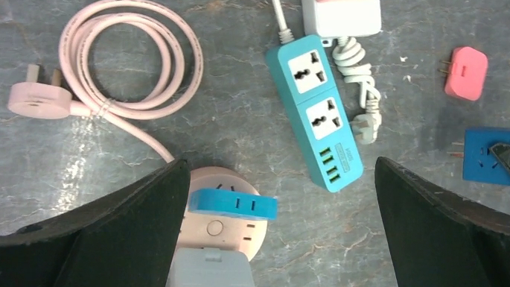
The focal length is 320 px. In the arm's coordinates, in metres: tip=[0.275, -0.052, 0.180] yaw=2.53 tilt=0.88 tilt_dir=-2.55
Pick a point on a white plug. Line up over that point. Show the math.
White plug: pixel (42, 101)
Going straight down, the gripper lands at: (211, 132)
Error right in the image ≈ -0.123 m
Error up in the image ≈ 0.031 m
Image right, in the arm's axes = (cos(yaw), sin(yaw)) = (cos(2.53), sin(2.53)) = (-0.819, 0.574)
Image up, in the arm's axes = (-sin(yaw), cos(yaw)) = (-0.574, -0.819)
Move = error right × image right + error up × image up = -0.123 × (-0.819, 0.574) + 0.031 × (-0.574, -0.819) = (0.083, -0.096) m
New position = tip + move = (0.275, -0.052) + (0.083, -0.096) = (0.358, -0.148) m
Length of the move = √(0.083² + (-0.096)²) = 0.127 m
Lined up to begin with (within 0.02 m)? 0.127 ≥ 0.02, so no
